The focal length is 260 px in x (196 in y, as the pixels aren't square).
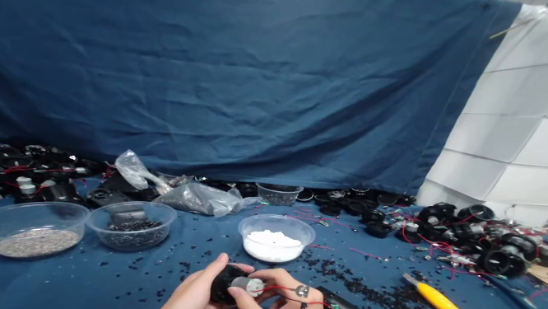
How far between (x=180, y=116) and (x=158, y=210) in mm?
290

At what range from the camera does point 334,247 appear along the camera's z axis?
494 millimetres

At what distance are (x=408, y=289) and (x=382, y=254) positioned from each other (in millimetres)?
112

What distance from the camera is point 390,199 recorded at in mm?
831

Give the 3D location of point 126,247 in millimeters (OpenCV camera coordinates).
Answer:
(-244, 201, 397)

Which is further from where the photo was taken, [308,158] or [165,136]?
[308,158]

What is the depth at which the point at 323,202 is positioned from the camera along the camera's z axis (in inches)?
29.32

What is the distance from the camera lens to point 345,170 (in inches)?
29.77

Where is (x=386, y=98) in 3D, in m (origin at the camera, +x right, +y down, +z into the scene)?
(0.274, -0.173, 0.702)

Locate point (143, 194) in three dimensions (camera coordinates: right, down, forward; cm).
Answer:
(-32.8, 13.3, 64.7)

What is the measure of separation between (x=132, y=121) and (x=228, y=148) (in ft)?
0.744

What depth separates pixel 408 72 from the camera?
2.249 ft

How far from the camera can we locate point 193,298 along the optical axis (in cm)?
23.0

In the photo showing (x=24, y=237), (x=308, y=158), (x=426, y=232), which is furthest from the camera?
(x=308, y=158)

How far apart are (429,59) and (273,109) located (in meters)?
0.381

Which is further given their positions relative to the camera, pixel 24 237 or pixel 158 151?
pixel 158 151

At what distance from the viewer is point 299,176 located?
2.441 ft

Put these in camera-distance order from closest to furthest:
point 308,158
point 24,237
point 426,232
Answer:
point 24,237
point 426,232
point 308,158

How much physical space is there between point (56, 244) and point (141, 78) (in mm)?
465

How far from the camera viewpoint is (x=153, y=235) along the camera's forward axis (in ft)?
1.459

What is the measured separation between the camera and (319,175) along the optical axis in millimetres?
747

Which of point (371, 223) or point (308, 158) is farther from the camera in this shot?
point (308, 158)

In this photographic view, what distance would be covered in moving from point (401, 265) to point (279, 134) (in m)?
0.465
